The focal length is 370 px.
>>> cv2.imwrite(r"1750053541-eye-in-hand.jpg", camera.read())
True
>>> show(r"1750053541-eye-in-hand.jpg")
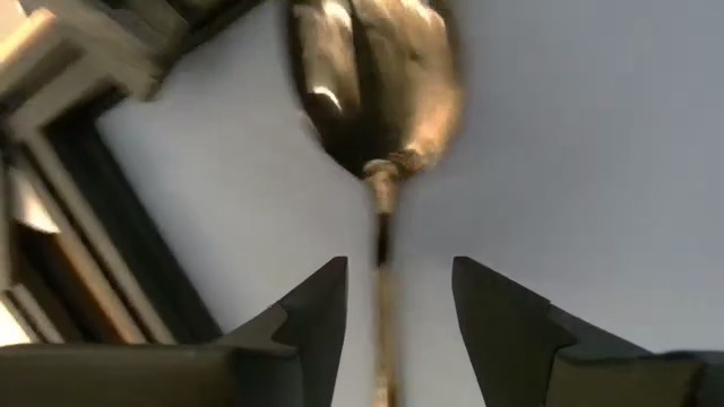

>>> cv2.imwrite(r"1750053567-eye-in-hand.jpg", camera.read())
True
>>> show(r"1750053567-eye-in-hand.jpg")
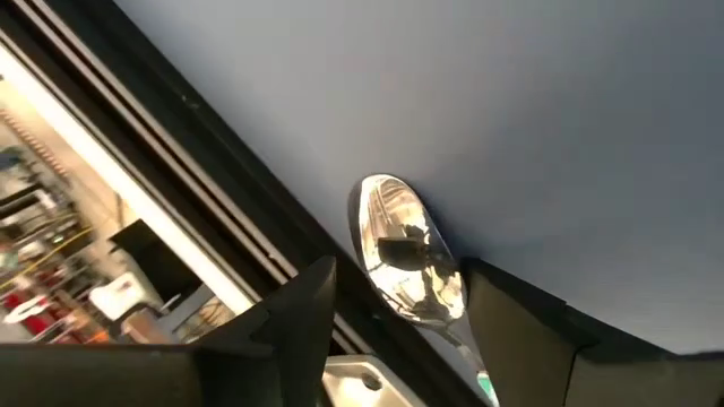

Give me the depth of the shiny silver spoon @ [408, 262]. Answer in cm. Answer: about 10.5 cm
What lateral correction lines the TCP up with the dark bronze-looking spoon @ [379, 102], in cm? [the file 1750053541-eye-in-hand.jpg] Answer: 0.7 cm left
